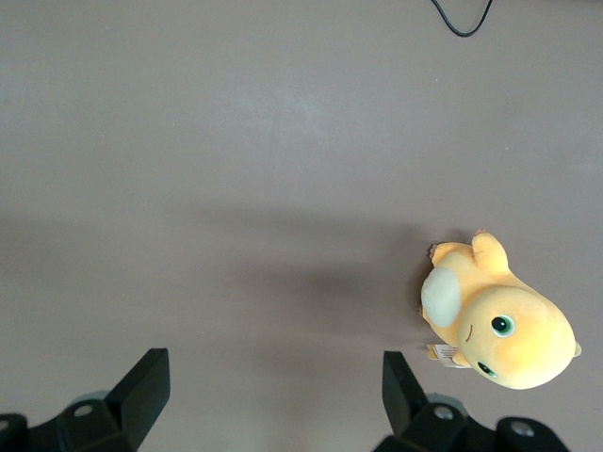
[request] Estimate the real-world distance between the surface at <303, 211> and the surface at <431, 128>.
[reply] 221 millimeters
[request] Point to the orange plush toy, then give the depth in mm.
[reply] <499, 325>, 407 millimeters
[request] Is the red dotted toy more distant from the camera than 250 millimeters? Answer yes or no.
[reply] no red dotted toy in view
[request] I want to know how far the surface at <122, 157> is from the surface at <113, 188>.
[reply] 49 millimeters
